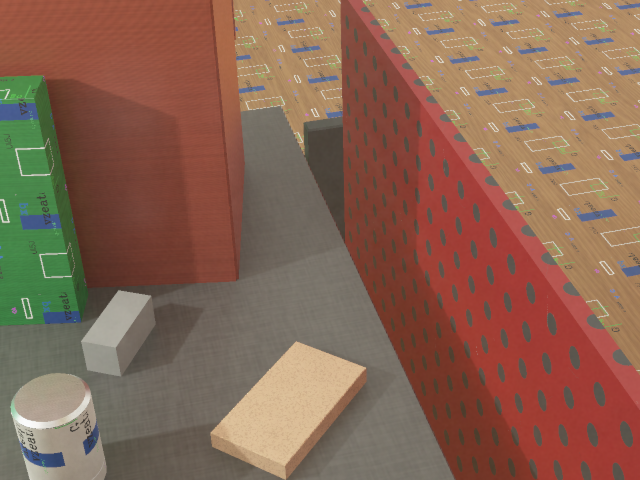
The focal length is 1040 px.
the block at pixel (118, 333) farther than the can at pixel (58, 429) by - 8 inches.
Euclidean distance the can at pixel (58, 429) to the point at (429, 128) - 23 inches.
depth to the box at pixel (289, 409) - 42 inches.
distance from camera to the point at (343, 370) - 44 inches.
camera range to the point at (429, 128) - 50 inches.
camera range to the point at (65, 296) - 48 inches.
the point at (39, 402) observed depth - 38 inches.
